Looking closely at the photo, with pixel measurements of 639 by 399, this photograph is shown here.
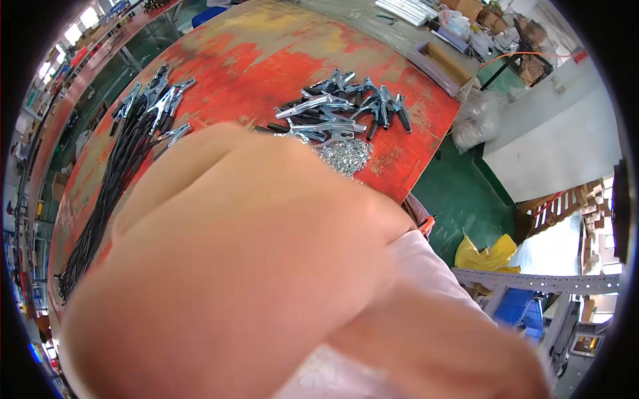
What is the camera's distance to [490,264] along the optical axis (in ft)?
3.137

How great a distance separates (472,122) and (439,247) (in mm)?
1028

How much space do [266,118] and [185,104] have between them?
29.4cm

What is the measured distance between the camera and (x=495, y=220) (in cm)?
127.0

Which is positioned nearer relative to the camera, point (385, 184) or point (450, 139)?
point (385, 184)

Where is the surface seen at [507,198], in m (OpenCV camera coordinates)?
(1.752, -0.113, 1.234)

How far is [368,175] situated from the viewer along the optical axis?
1.570 feet

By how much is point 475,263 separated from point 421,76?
118.1 centimetres

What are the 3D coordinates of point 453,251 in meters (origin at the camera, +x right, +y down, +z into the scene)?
(1.008, 0.293, 1.236)

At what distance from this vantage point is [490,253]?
100.9 cm

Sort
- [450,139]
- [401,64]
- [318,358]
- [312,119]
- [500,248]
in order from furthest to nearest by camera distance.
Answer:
[450,139] → [500,248] → [401,64] → [312,119] → [318,358]

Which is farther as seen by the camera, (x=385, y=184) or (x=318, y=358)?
(x=385, y=184)

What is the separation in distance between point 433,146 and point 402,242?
1.494ft

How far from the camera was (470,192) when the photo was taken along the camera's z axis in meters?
1.325

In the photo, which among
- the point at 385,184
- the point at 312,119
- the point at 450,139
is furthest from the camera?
the point at 450,139

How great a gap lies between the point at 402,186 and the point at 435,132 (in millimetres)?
233

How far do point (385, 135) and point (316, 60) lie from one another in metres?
0.337

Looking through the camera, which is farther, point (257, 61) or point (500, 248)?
point (500, 248)

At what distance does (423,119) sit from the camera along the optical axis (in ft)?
1.710

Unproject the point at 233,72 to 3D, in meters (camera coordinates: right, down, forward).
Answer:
(-0.266, -0.445, 0.505)

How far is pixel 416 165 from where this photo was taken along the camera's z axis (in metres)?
0.500

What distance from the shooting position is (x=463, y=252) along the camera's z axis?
1.162 meters

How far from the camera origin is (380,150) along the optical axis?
49.6cm
